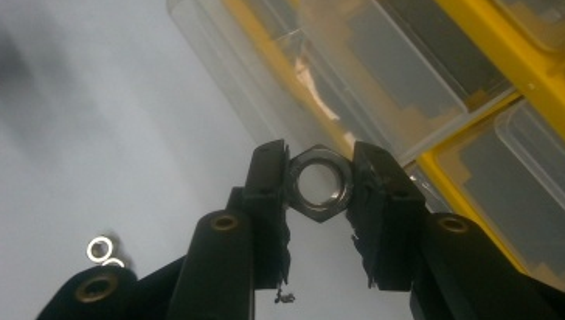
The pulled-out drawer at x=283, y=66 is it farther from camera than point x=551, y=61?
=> yes
